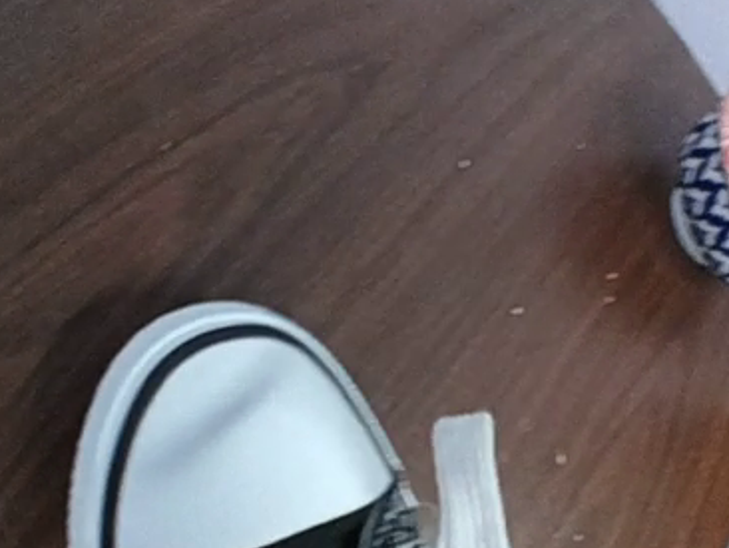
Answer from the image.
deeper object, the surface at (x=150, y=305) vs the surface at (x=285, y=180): the surface at (x=285, y=180)
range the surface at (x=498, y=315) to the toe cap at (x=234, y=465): 0.132 m
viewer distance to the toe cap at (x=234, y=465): 0.139 m
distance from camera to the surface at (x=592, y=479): 0.242 m
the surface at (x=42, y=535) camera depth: 0.150 m
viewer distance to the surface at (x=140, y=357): 0.143 m
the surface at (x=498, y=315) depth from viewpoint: 0.242 m
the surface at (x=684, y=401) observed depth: 0.283 m
